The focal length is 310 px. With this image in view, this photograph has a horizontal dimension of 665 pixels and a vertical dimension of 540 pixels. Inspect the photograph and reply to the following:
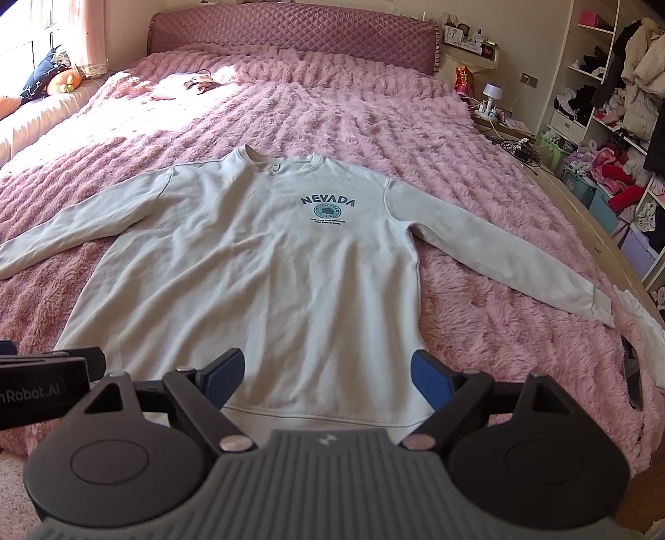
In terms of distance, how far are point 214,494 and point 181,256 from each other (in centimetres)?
42.2

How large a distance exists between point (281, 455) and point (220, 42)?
2314mm

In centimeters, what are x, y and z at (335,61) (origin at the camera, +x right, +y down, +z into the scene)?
(4.0, -131.9, 154.3)

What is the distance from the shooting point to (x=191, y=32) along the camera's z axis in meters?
1.47

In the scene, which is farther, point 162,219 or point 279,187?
point 279,187

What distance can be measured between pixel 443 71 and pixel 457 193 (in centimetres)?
165.7

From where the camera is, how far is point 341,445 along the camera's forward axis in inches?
2.19

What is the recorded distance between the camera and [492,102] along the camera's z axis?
1303 mm

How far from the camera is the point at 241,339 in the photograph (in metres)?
0.34

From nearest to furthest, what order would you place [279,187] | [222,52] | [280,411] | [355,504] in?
[355,504] < [280,411] < [279,187] < [222,52]

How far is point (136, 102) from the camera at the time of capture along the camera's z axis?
3.469ft

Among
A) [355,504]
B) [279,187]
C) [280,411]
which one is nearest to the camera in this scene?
[355,504]

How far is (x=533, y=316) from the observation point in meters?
0.40

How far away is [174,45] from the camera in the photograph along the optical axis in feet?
4.93

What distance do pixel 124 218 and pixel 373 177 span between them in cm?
49.5

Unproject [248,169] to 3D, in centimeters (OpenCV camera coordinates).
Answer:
(-16.3, -22.6, 59.6)

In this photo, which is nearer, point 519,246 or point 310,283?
point 310,283

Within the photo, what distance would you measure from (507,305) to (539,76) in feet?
8.74

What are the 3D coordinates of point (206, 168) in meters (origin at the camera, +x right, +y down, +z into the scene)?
(-0.266, -0.243, 0.612)

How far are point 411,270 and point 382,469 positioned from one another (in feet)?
1.35

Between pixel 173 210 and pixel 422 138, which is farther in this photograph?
pixel 422 138

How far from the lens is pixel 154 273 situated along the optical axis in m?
0.39

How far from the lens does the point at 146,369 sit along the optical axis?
0.951ft
